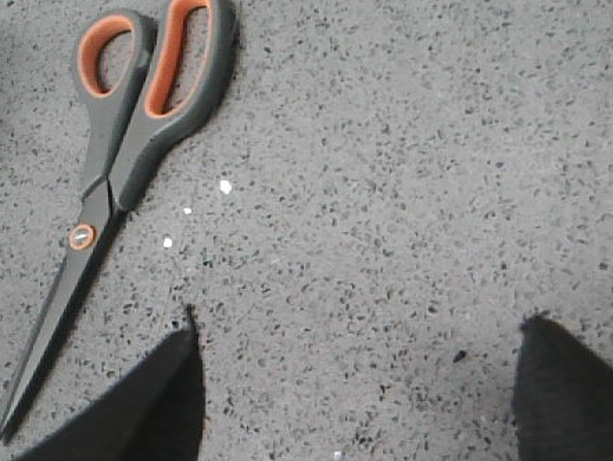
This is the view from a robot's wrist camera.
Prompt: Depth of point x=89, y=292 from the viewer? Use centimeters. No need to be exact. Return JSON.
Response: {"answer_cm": 28}

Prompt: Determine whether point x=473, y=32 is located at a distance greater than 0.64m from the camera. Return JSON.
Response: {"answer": false}

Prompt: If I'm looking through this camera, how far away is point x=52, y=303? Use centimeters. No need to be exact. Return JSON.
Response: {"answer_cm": 28}

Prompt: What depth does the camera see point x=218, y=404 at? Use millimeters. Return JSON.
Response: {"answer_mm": 244}

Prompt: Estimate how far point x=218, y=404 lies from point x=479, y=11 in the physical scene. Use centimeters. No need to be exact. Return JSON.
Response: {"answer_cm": 18}

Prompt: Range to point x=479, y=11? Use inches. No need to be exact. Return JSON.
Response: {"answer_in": 10}

